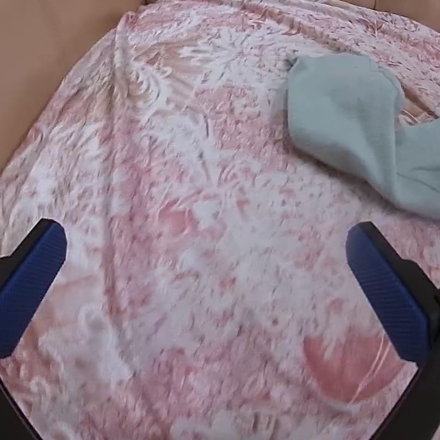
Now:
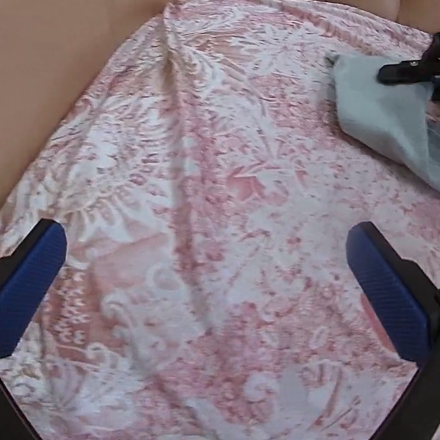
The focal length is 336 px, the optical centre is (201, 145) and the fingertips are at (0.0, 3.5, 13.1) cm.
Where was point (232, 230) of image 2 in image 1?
[161, 271]
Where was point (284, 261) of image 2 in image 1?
[216, 304]
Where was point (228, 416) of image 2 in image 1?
out of view
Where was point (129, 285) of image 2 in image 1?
[63, 325]
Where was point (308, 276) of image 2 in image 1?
[241, 321]
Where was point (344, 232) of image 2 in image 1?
[288, 269]
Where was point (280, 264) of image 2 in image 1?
[212, 307]
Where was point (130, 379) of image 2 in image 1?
[68, 413]
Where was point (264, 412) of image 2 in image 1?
out of view
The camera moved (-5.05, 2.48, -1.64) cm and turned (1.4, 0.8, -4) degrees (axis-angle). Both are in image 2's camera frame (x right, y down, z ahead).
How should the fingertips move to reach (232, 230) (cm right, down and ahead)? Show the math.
In image 1: (161, 271)
Lens distortion: small
Without the rotation = (161, 271) rotated by (-1.4, -0.8, 4) degrees = (147, 277)
Shift in x = 147 - 232 = -85 px
Pixels from centre = 147 - 201 = -54 px
Depth = (focal length × move right - pixels from centre × move ahead) / shift = (336 × (-5.05) - (-54) × (-1.64)) / (-85) = (-1696.8 - 88.56) / (-85) = -1785.36 / (-85) = 21.0 cm
Right of the camera ≈ 2.0 cm
Down from the camera ≈ 5.5 cm
From the fingertips = (right, down, depth) - fingertips = (2.0, 5.5, 21.0) - (0.0, 3.5, 13.1) = (2.0, 2.0, 7.9) cm
Between the fingers? no
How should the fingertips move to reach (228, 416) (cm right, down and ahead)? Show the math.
In image 1: out of view, so can't triangulate
Estimated depth ≈ 12.9 cm
Right of the camera ≈ 1.3 cm
Down from the camera ≈ 13.8 cm
From the fingertips = (right, down, depth) - fingertips = (1.3, 13.8, 12.9) - (0.0, 3.5, 13.1) = (1.3, 10.3, -0.2) cm
Between the fingers? no
